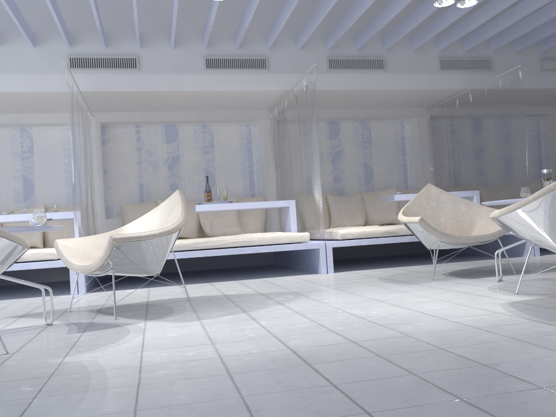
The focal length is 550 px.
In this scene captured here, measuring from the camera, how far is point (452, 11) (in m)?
5.60

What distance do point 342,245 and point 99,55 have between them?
3191mm

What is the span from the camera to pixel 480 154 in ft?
21.1

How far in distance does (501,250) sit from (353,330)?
70.8 inches

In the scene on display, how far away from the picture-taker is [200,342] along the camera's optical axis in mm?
2234

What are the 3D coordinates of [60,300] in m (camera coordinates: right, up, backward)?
(-1.71, -0.72, -4.27)

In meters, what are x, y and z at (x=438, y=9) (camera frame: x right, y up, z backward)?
(1.93, 2.40, -6.63)

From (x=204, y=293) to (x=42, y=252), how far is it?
1.53 metres

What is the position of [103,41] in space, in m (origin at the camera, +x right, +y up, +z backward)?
(-1.76, 1.69, -5.53)

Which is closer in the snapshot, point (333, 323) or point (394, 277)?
point (333, 323)

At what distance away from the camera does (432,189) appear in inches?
185

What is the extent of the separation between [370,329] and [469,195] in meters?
4.50

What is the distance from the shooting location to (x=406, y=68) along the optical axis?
21.3 feet

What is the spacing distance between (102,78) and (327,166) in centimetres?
317

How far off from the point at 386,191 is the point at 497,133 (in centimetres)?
172

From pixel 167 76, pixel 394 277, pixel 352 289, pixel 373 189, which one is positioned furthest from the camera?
pixel 373 189

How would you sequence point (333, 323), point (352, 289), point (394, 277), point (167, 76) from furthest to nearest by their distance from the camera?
point (167, 76) → point (394, 277) → point (352, 289) → point (333, 323)

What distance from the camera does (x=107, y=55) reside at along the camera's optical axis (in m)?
5.72

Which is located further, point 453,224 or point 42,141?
point 42,141

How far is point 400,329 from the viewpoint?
2243 millimetres

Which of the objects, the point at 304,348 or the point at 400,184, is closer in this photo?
the point at 304,348

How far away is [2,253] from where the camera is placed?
1965 mm

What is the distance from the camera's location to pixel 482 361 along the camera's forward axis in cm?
167
